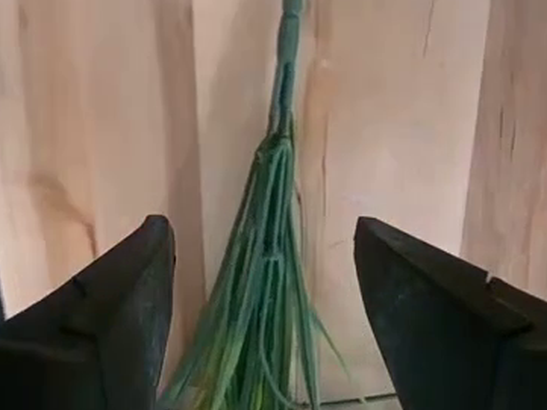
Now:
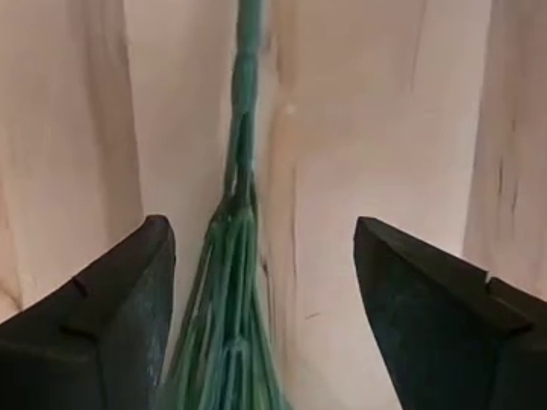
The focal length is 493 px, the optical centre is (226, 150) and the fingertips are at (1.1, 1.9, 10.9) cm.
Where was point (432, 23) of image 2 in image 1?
out of view
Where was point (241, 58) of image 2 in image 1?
[286, 18]
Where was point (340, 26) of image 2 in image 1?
out of view
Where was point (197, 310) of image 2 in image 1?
[242, 227]
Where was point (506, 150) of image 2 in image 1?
[506, 100]
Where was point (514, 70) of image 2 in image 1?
[512, 32]
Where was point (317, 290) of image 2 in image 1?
[342, 219]
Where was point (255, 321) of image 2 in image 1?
[289, 238]
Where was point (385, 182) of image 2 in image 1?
[403, 127]
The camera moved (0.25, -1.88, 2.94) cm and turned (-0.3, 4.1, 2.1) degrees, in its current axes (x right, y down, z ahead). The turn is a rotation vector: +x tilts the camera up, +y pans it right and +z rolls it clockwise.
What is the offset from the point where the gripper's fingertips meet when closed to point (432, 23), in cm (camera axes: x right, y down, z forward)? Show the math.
In image 1: out of view, so can't triangulate
Depth by eye ≈ 11.6 cm
Right of the camera = (x - centre x) · depth / focal length = (432 - 226) · 11.6 / 493 = 4.8 cm
Down from the camera = (y - centre y) · depth / focal length = (23 - 150) · 11.6 / 493 = -3.0 cm
From the fingertips = (right, down, depth) - fingertips = (4.8, -3.0, 11.6) - (1.1, 1.9, 10.9) = (3.7, -4.9, 0.7) cm
Between the fingers? no
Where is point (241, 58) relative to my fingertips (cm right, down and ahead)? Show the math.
In image 1: (286, 18)
Lens distortion: small
Without the rotation = (286, 18) rotated by (0.3, -4.1, -2.1) degrees = (246, 15)
Disparity in y = 15 - 58 = -43 px
Pixels from centre = 15 - 150 = -135 px
Depth = (focal length · move down - pixels from centre · move ahead) / disparity = (493 · (-1.88) - (-135) · 2.94) / (-43) = (-926.84 - (-396.9)) / (-43) = -529.94 / (-43) = 12.3 cm
Right of the camera = (x - centre x) · depth / focal length = (241 - 226) · 12.3 / 493 = 0.4 cm
Down from the camera = (y - centre y) · depth / focal length = (58 - 150) · 12.3 / 493 = -2.3 cm
From the fingertips = (right, down, depth) - fingertips = (0.4, -2.3, 12.3) - (1.1, 1.9, 10.9) = (-0.7, -4.2, 1.4) cm
Between the fingers? no
